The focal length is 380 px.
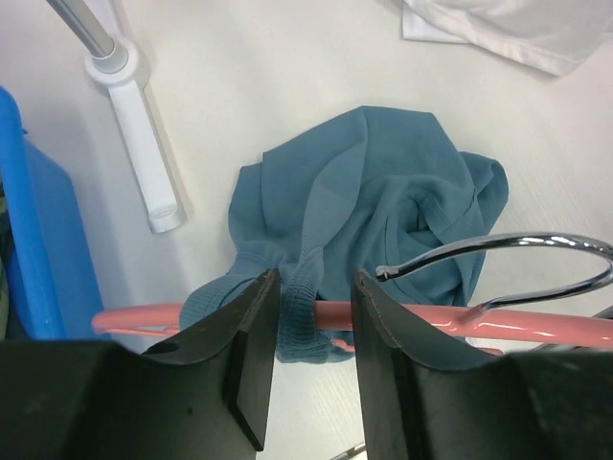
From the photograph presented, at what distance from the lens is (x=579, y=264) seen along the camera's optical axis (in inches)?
15.01

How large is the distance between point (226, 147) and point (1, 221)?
0.705ft

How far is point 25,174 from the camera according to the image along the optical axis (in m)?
0.261

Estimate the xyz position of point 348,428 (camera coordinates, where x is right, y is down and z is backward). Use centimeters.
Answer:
(3.5, 18.9, -35.4)

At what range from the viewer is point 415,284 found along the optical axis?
360 mm

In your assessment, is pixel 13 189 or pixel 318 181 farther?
pixel 318 181

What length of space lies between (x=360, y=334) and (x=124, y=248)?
328 millimetres

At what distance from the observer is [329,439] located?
1.155 ft

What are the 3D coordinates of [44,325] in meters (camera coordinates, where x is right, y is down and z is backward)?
(-0.174, 0.062, -0.241)

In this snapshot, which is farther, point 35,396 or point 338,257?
point 338,257

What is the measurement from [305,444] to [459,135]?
1.143ft

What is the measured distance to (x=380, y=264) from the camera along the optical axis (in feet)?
1.170

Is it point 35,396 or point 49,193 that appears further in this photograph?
point 49,193

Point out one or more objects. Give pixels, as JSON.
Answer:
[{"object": "hanger bar", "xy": [412, 317]}, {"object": "metal hook", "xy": [537, 240]}]

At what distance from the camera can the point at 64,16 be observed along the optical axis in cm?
30.4

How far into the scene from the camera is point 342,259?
1.122 ft

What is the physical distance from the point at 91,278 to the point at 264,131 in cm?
22.4

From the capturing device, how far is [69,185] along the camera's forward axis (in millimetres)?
373
